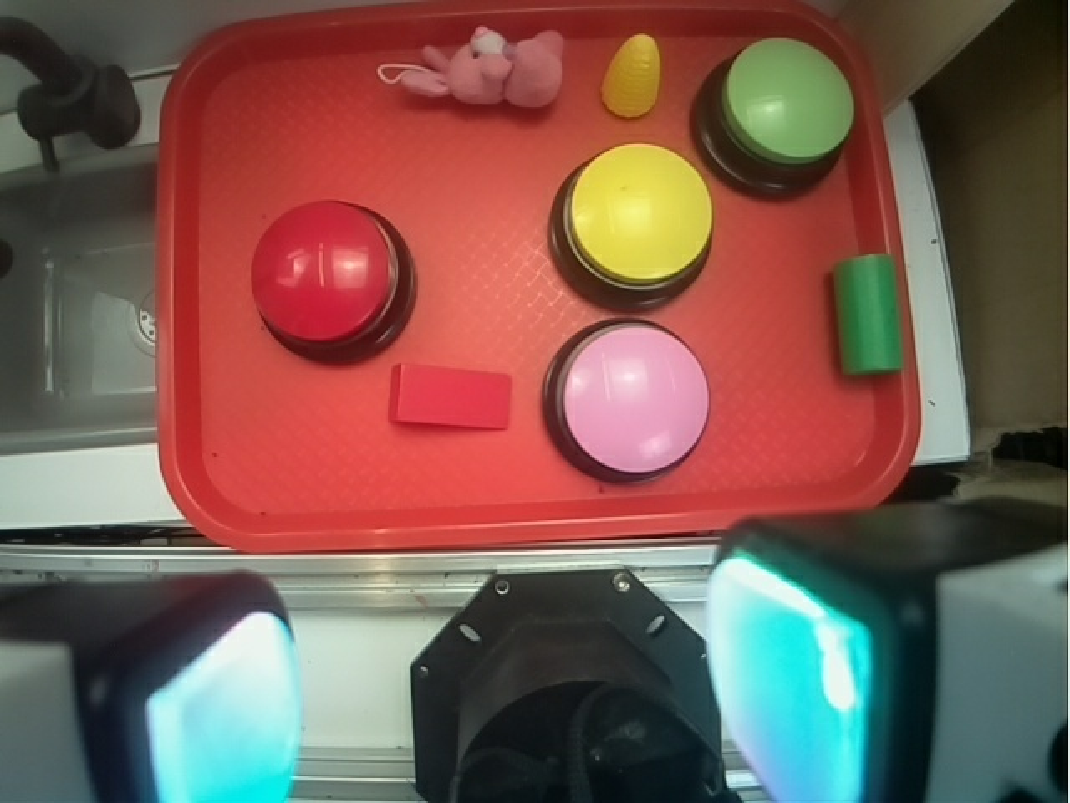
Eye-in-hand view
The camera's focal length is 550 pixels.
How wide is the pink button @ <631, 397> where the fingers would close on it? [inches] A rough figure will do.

The pink button @ <631, 397>: about 3 inches.

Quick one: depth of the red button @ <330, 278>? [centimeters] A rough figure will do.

The red button @ <330, 278> sits about 28 centimeters away.

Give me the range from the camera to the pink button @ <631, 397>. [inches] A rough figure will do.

Roughly 11 inches.

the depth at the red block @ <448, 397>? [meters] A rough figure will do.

0.30 meters.

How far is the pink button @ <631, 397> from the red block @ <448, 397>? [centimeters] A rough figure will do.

Just about 10 centimeters.

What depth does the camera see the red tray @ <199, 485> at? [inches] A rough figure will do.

Looks like 12 inches.

